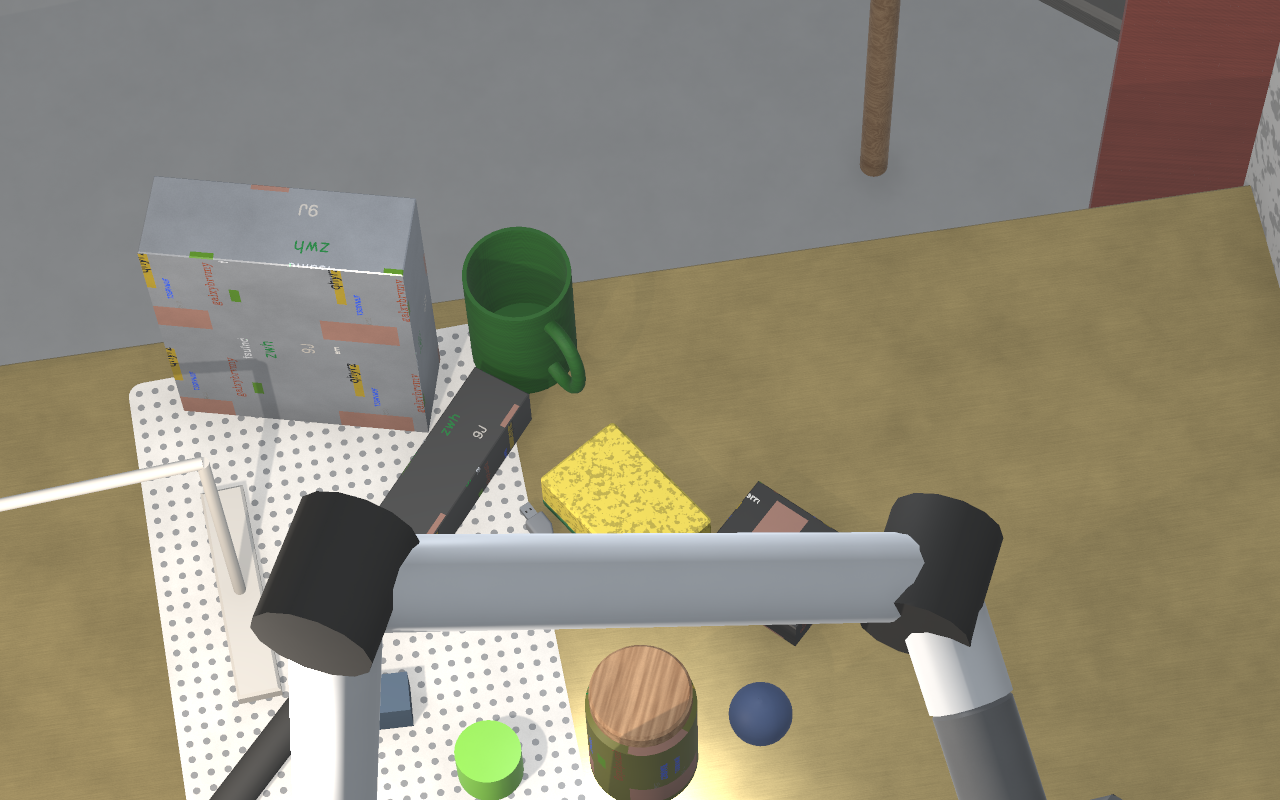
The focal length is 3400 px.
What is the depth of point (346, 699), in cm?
169.3
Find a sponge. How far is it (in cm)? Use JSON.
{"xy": [618, 491], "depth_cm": 233.4}
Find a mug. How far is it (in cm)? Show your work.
Location: (522, 289)
Edge pixels: (509, 227), (532, 392)
Size in pixels = sqrt((532 - 509)^2 + (392 - 227)^2) = 167 px
True size ≈ 12.3 cm
Depth = focal length * true size / size in pixels = 3400 * 12.3 / 167 = 250.4 cm
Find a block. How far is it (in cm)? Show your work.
Location: (395, 701)
Edge pixels: (391, 673), (396, 727)
Size in pixels = sqrt((396 - 391)^2 + (727 - 673)^2) = 54 px
True size ≈ 3.6 cm
Depth = focal length * true size / size in pixels = 3400 * 3.6 / 54 = 226.7 cm
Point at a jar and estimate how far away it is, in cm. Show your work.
Location: (642, 724)
Edge pixels: (586, 722), (697, 722)
Size in pixels = 697 - 586 = 111 px
True size ≈ 7.1 cm
Depth = focal length * true size / size in pixels = 3400 * 7.1 / 111 = 217.5 cm
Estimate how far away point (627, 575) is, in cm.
167.6
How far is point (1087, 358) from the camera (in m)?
2.42
